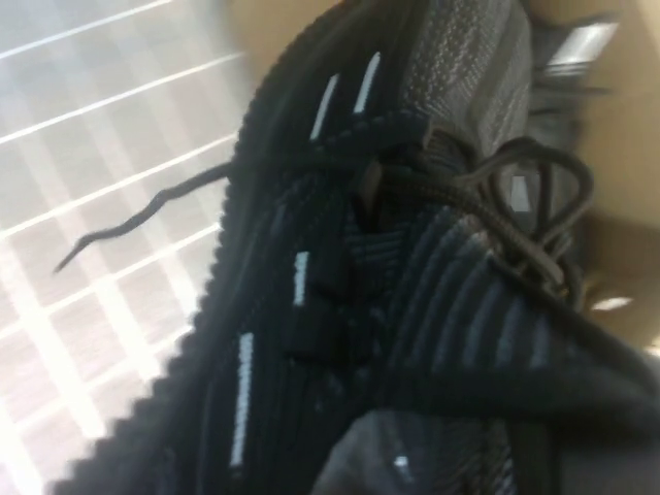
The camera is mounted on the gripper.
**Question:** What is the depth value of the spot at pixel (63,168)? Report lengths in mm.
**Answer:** It's 369 millimetres away.

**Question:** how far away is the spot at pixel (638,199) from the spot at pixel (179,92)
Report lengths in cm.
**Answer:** Close to 32.2 centimetres.

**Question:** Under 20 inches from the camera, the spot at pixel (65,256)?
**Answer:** yes

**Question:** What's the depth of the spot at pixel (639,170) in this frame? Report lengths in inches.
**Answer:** That's 16.8 inches.

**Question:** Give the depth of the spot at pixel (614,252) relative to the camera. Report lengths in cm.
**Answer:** The depth is 46.9 centimetres.

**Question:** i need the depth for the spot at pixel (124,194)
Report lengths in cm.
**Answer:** Around 38.1 centimetres.

